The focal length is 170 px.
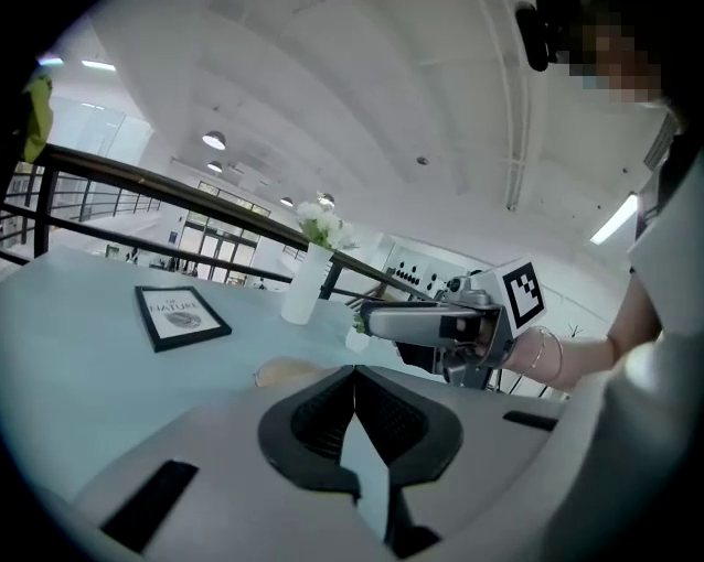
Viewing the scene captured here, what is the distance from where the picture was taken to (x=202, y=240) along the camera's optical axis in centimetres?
441.7

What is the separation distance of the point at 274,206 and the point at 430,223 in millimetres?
5313

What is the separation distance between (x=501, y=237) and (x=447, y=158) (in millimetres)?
1796

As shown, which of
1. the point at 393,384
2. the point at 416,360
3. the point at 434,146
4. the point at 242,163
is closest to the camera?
the point at 393,384

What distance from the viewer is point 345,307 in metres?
0.888

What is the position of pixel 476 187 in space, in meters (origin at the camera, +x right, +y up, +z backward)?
(2.450, 1.853, -2.610)

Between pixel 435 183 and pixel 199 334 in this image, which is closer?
pixel 199 334

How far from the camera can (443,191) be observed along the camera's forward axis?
3311 millimetres

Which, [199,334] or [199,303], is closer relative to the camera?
[199,334]

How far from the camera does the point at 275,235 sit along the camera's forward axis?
657mm

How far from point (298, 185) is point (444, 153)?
419.2cm

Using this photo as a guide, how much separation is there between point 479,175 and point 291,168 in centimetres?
463.4

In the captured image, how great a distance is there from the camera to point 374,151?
3.010m

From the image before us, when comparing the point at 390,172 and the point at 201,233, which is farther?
the point at 201,233

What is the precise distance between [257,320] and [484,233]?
12.655 feet

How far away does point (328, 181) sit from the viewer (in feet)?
14.837

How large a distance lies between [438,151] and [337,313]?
10.721 feet

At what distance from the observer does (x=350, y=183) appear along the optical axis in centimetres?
449.4

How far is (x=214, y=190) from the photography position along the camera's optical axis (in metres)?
4.335

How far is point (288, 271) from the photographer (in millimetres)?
5463

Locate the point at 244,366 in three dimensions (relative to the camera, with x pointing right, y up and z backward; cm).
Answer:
(-18.2, -14.5, -23.6)

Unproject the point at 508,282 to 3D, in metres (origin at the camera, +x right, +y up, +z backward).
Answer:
(0.142, -0.001, -0.120)

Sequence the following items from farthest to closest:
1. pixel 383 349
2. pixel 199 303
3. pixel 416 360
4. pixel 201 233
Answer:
pixel 201 233
pixel 383 349
pixel 199 303
pixel 416 360
